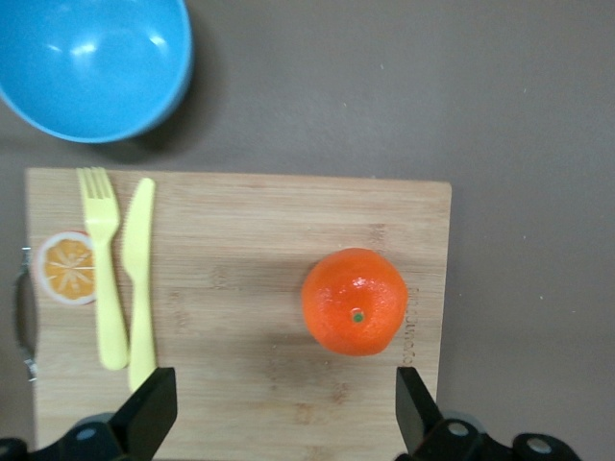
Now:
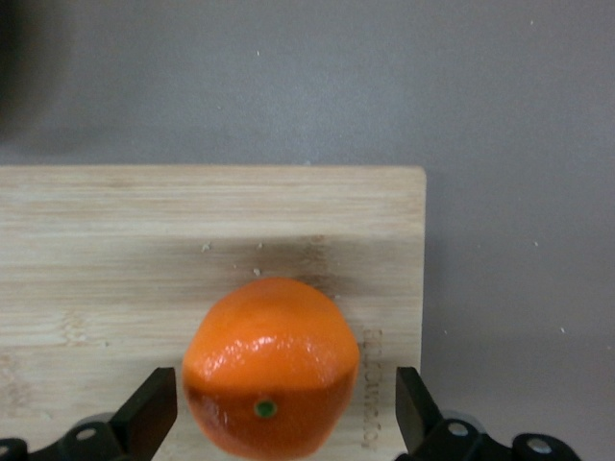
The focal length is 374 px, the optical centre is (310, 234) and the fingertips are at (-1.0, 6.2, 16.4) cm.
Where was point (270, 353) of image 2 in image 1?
[361, 287]
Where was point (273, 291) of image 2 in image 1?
[358, 254]
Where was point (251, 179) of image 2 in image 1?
[339, 186]
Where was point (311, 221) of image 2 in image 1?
[376, 214]
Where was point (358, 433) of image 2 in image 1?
[399, 358]
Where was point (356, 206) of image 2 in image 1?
[405, 206]
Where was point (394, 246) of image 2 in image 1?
[429, 233]
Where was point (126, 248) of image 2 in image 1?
[257, 227]
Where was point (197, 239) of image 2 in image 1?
[303, 223]
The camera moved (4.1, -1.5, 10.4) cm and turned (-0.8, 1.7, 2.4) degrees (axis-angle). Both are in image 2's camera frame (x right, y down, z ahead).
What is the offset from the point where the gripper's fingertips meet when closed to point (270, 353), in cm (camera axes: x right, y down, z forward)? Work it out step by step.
In image 1: (361, 287)
Lens distortion: small
With the camera's turn undone = (361, 287) rotated by (0.8, -1.7, -2.4) degrees = (352, 280)
Shift in x = 352 − 270 = 82 px
Pixels from centre = 352 − 310 = 42 px
Depth = (focal length × move right − pixels from centre × move ahead) ÷ shift = (374 × 4.1 − 42 × 10.4) ÷ 82 = (1533.4 − 436.8) ÷ 82 = 1096.6 ÷ 82 = 13.4 cm
Right of the camera = (x − centre x) × depth ÷ focal length = (270 − 310) × 13.4 ÷ 374 = -1.4 cm
Down from the camera = (y − centre y) × depth ÷ focal length = (353 − 234) × 13.4 ÷ 374 = 4.3 cm
Offset = (right, down, depth) − fingertips = (-1.4, 4.3, 13.4) − (-1.0, 6.2, 16.4) = (-0.4, -1.9, -3.0) cm
Is that point where the fingertips would close? no
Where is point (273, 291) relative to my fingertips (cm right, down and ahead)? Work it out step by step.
In image 1: (358, 254)
Lens distortion: small
With the camera's turn undone = (358, 254) rotated by (0.8, -1.7, -2.4) degrees = (347, 247)
Shift in x = 347 − 273 = 74 px
Pixels from centre = 347 − 310 = 37 px
Depth = (focal length × move right − pixels from centre × move ahead) ÷ shift = (374 × 4.1 − 37 × 10.4) ÷ 74 = (1533.4 − 384.8) ÷ 74 = 1148.6 ÷ 74 = 15.5 cm
Right of the camera = (x − centre x) × depth ÷ focal length = (273 − 310) × 15.5 ÷ 374 = -1.5 cm
Down from the camera = (y − centre y) × depth ÷ focal length = (291 − 234) × 15.5 ÷ 374 = 2.4 cm
Offset = (right, down, depth) − fingertips = (-1.5, 2.4, 15.5) − (-1.0, 6.2, 16.4) = (-0.5, -3.8, -0.9) cm
Is that point where the fingertips would close? no
